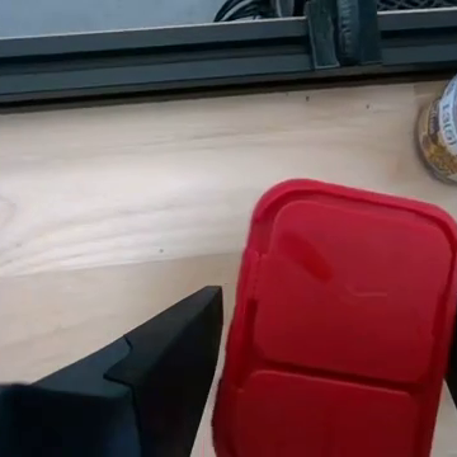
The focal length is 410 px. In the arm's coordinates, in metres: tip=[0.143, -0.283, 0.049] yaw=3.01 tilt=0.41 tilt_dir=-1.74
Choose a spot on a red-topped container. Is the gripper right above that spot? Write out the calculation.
Red-topped container: pixel (340, 330)
Where the gripper would land: (326, 299)
Gap right in the image ≈ 0.000 m
Gap up in the image ≈ -0.003 m
Image right, in the arm's axes = (cos(yaw), sin(yaw)) = (cos(3.01), sin(3.01)) = (-0.991, 0.131)
Image up, in the arm's axes = (-sin(yaw), cos(yaw)) = (-0.131, -0.991)
Move = gap right × image right + gap up × image up = 0.000 × (-0.991, 0.131) + (-0.003) × (-0.131, -0.991) = (0.000, 0.003) m
Target = tip + move = (0.143, -0.283) + (0.000, 0.003) = (0.143, -0.280) m
Length of the move = √(0.000² + 0.003²) = 0.003 m
Lined up (within 0.02 m)? 0.003 < 0.02, so yes
